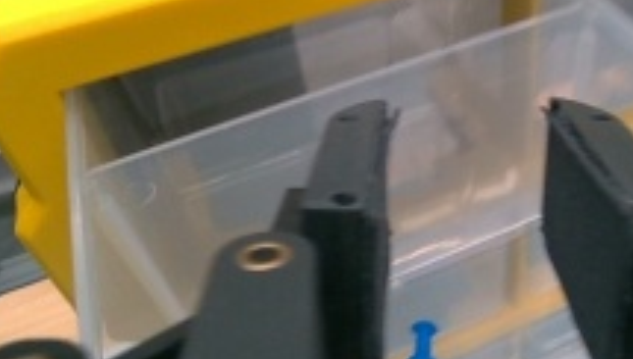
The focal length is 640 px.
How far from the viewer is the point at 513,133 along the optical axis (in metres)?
0.156

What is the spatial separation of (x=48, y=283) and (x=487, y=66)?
0.442 m

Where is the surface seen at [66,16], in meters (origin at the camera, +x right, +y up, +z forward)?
(-0.049, 0.032, 0.129)

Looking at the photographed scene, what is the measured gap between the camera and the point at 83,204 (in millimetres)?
121

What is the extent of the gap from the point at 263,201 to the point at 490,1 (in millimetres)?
91

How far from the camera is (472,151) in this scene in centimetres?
15.6

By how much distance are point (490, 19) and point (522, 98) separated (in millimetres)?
40

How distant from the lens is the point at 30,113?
5.45 inches

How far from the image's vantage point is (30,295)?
19.63 inches

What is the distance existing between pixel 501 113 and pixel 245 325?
0.343 feet

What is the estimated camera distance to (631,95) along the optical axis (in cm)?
13.3

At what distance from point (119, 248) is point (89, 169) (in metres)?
0.017

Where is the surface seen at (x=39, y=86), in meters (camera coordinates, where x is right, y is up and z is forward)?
(-0.055, 0.019, 0.135)

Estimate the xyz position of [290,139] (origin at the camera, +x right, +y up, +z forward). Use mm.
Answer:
(-5, 8, 134)

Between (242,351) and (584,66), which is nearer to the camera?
(242,351)

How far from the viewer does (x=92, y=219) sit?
0.123m

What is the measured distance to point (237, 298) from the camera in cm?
6.9

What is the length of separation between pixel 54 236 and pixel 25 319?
363mm

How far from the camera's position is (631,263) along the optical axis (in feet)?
0.230
